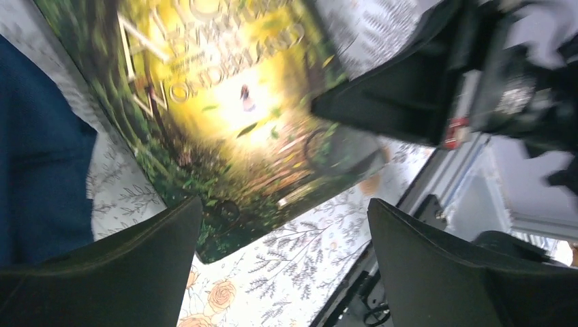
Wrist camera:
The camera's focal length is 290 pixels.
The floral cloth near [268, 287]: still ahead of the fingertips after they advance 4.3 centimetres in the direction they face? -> no
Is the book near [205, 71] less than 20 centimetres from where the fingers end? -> yes
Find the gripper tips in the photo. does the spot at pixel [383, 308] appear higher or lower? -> lower
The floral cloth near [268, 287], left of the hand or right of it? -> left
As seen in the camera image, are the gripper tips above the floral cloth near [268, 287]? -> yes
